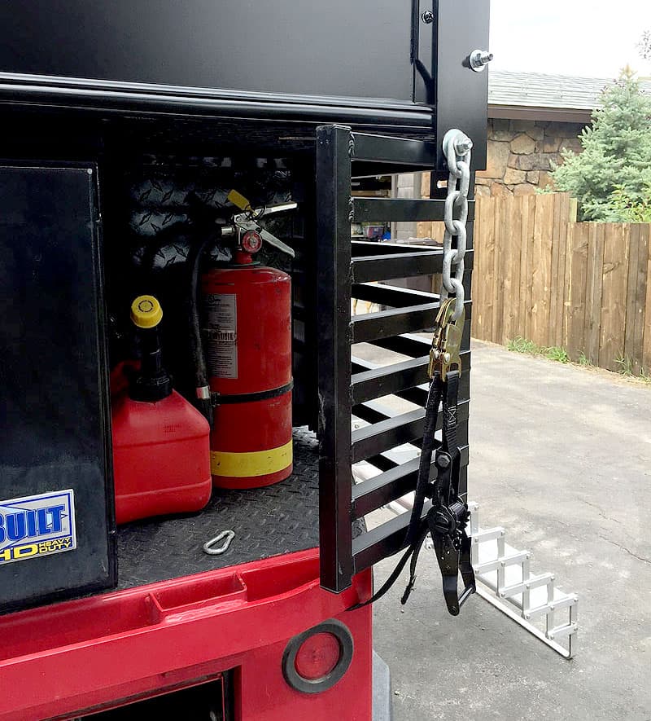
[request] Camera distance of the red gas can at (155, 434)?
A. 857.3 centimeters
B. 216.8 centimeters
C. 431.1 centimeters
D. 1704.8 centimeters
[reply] B
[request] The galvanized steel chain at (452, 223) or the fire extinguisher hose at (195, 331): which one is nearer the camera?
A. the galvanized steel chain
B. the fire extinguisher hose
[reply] A
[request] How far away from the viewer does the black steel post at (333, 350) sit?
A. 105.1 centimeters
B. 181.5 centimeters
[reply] B
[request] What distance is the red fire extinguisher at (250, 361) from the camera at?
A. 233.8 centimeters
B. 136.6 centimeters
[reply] A
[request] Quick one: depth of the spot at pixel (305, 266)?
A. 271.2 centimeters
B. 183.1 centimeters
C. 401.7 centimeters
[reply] A
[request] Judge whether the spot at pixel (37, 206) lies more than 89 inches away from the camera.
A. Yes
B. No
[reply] B
